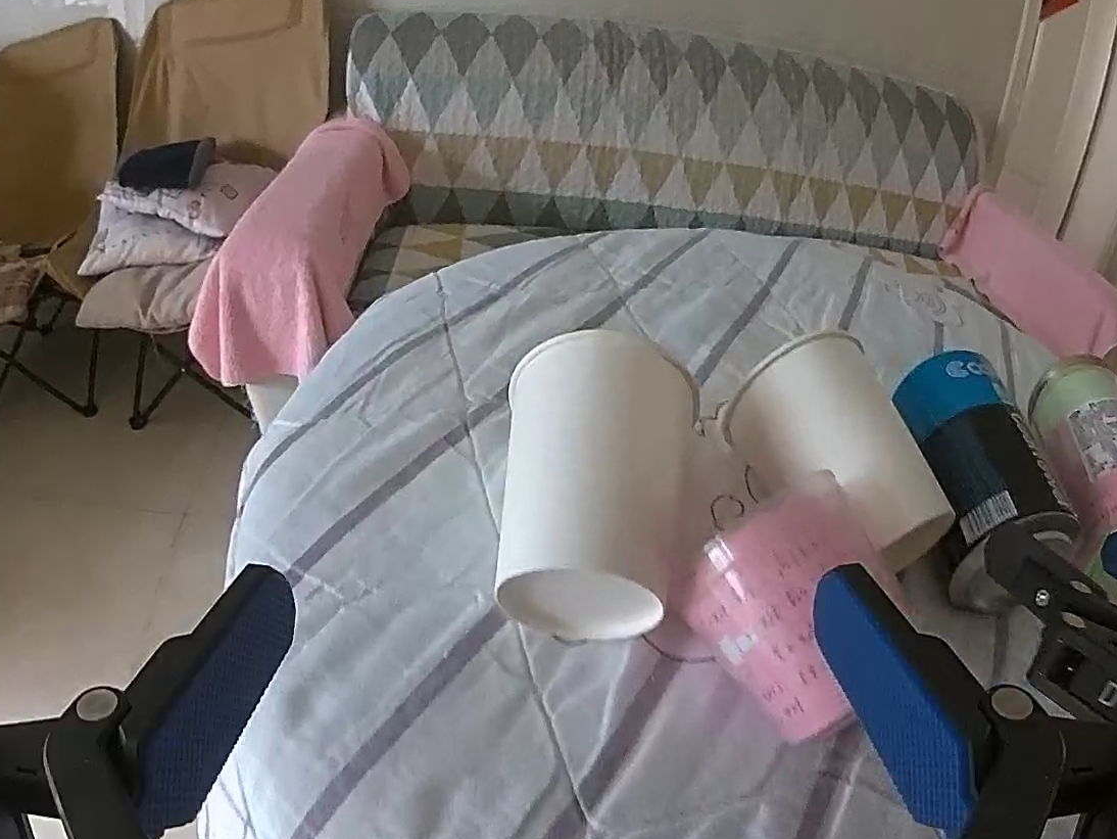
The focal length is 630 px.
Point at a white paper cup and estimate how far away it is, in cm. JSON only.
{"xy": [605, 409], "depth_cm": 19.8}
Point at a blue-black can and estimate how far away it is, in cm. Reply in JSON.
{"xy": [980, 450], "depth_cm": 21.0}
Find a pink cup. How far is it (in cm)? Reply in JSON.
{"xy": [747, 598], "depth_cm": 16.1}
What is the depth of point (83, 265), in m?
0.963
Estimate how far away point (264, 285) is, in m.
0.731
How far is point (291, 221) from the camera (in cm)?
76.3
